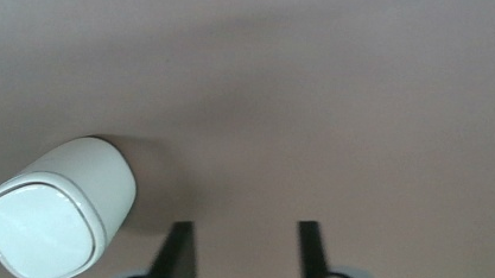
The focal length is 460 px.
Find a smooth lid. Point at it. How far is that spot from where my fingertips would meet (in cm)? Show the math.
Where the fingertips would meet: at (249, 233), depth ~ 15.5 cm
Smooth lid: at (37, 229), depth ~ 49.5 cm
Ahead = object depth - fingertip depth = 49.5 - 15.5 = 34.0 cm
Right of the fingertips ~ -25.3 cm
Down from the fingertips ~ 11.5 cm
Distance = sqrt(ahead**2 + right**2 + down**2) = sqrt(34.0**2 + (-25.3)**2 + 11.5**2) = 43.9 cm
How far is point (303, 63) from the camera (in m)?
0.568
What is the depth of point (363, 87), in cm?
57.1
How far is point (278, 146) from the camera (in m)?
0.599
